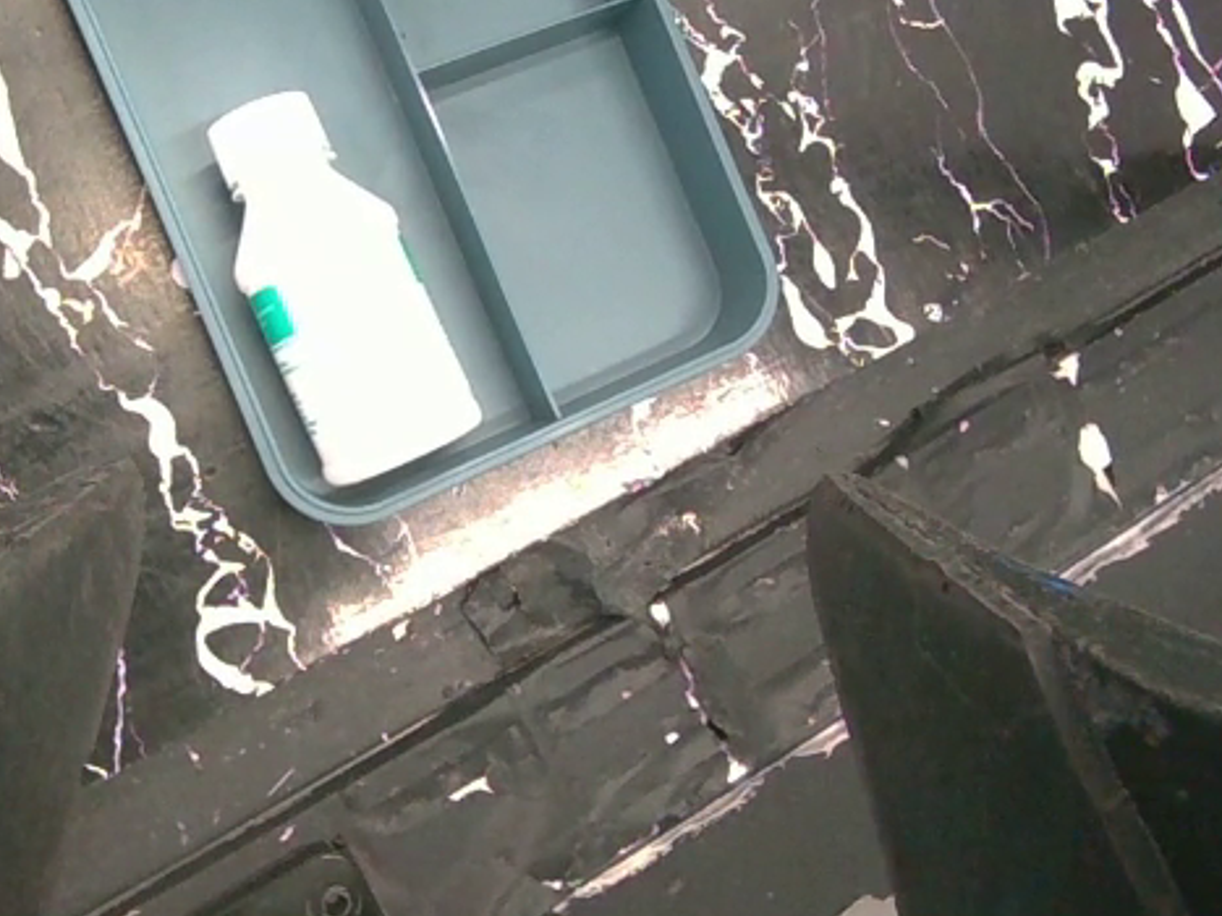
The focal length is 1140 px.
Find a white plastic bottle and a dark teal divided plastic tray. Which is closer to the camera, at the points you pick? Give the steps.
White plastic bottle: pixel (336, 312), depth ≈ 28.8 cm
Dark teal divided plastic tray: pixel (576, 192), depth ≈ 34.6 cm
Compare the depths: 28.8 < 34.6
Closer: white plastic bottle
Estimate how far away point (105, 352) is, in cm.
31.0
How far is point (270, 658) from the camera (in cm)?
31.5
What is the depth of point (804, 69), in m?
0.368
